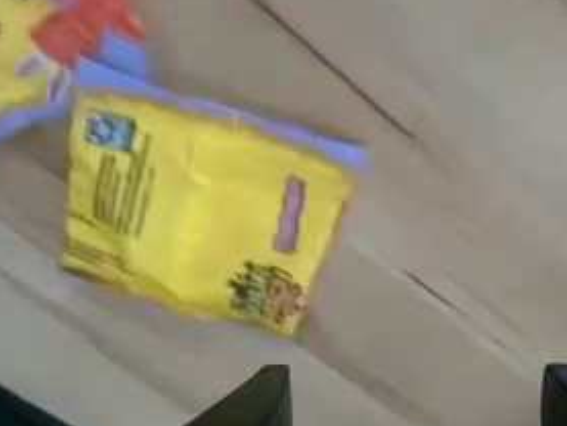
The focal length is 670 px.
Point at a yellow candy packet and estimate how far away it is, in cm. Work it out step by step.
Pixel: (207, 185)
Edges: (70, 167), (326, 247)
Size in pixels = sqrt((326 - 70)^2 + (247 - 167)^2) = 268 px
Actual size: about 7.6 cm
Depth = focal length * actual size / size in pixels = 670 * 7.6 / 268 = 19.0 cm
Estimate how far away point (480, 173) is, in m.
0.19
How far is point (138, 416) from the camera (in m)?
0.26
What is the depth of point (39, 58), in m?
0.18
